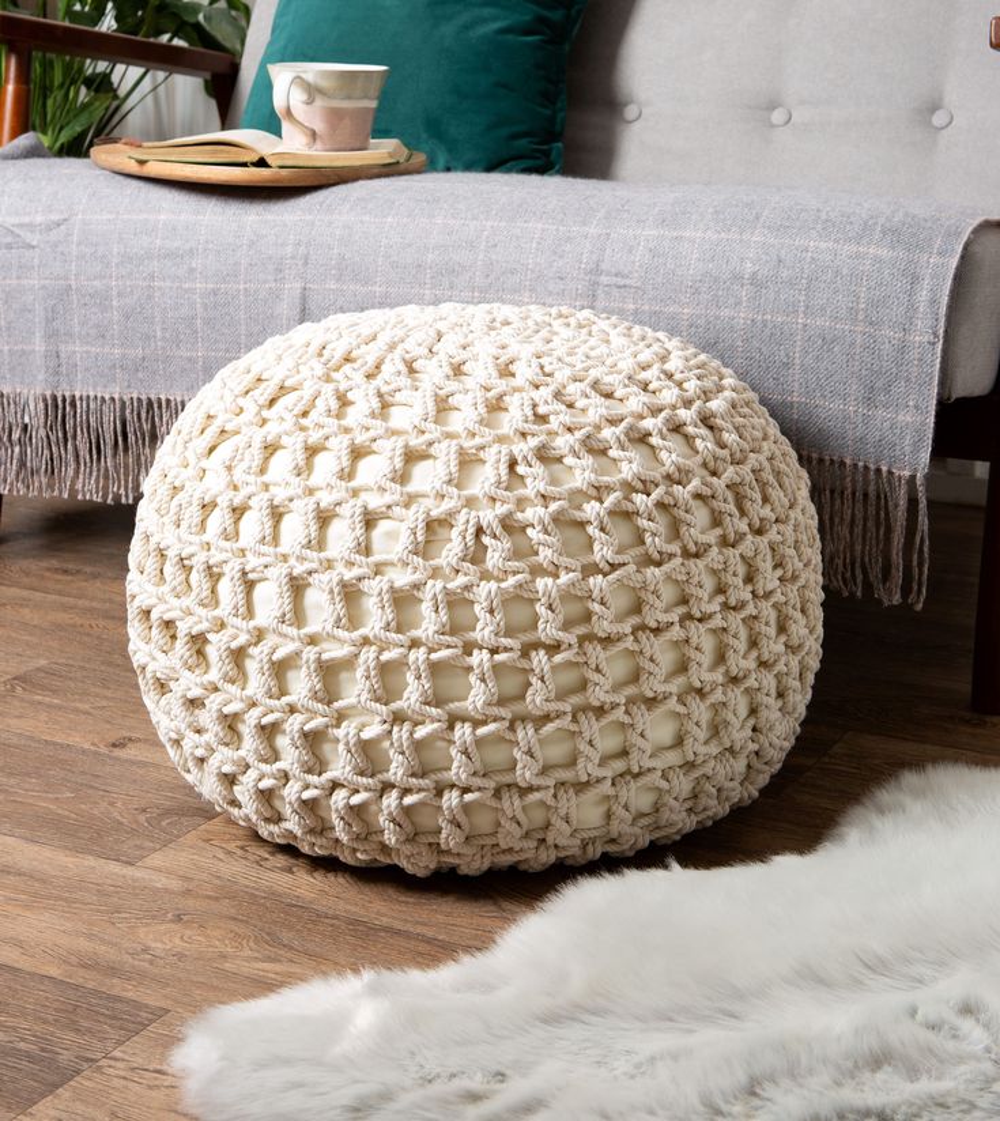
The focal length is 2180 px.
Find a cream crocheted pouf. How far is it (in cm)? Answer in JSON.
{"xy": [476, 588], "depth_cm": 156.3}
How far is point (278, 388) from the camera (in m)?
1.668
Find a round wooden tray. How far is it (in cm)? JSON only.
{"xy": [245, 174], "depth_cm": 212.4}
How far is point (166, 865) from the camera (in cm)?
170.4
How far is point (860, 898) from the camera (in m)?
1.569
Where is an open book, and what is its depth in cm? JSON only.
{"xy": [263, 150], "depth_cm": 215.5}
